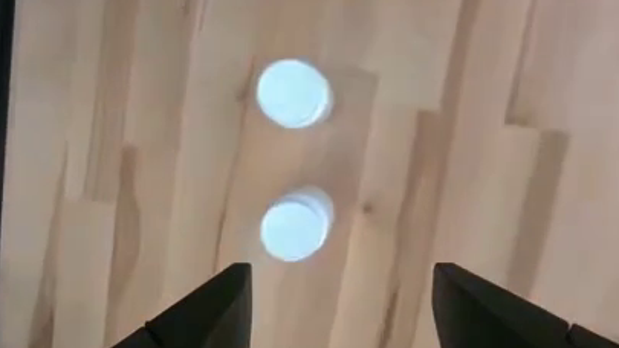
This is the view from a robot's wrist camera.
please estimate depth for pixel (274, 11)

roughly 34.9 centimeters

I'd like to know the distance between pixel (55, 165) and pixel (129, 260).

roughly 9.2 centimeters

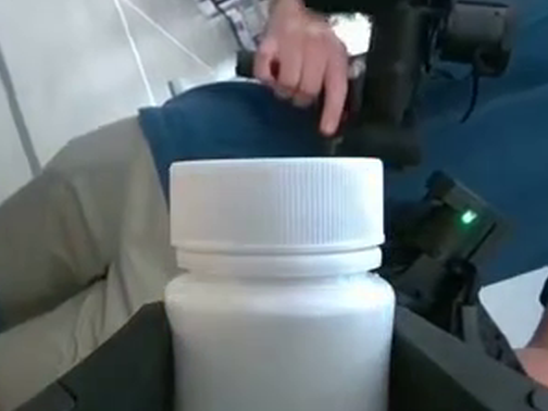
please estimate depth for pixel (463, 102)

roughly 58.2 centimeters

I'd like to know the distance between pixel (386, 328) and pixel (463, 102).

roughly 52.7 centimeters

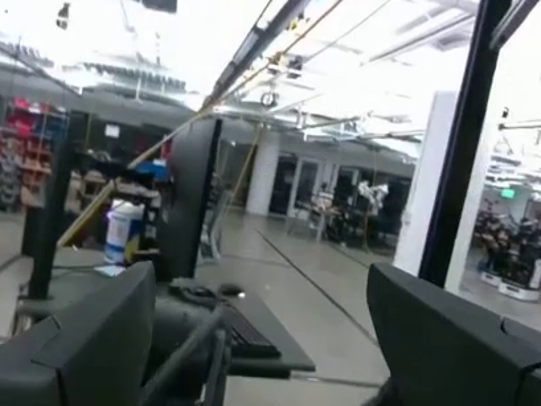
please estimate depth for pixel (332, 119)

roughly 500.7 centimeters

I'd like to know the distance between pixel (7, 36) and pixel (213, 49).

roughly 210.2 centimeters

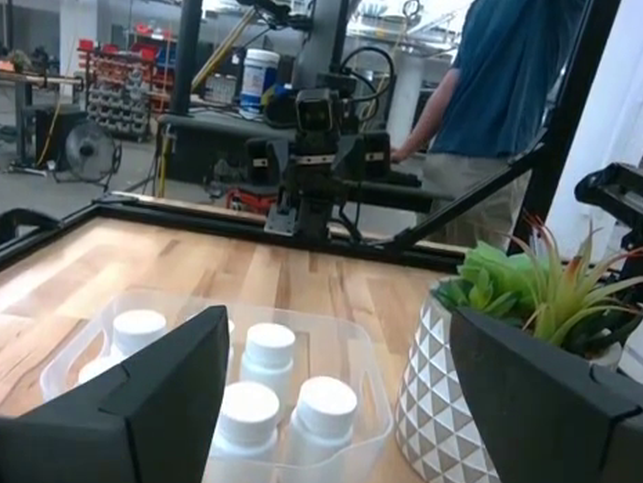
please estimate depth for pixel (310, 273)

roughly 69.2 centimeters

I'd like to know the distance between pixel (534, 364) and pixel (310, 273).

roughly 61.9 centimeters

